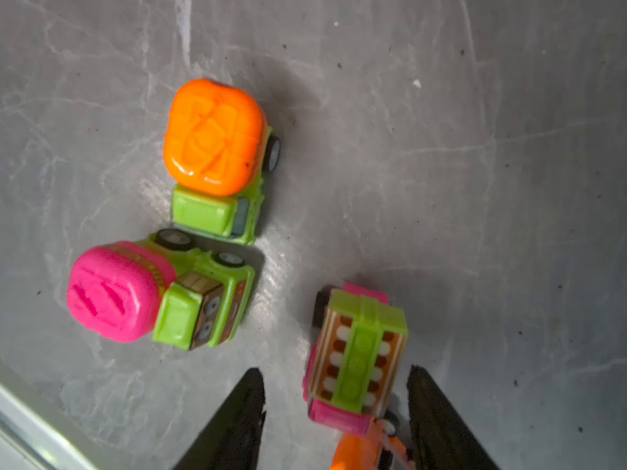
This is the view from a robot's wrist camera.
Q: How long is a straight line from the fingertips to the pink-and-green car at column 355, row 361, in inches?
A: 0.5 in away.
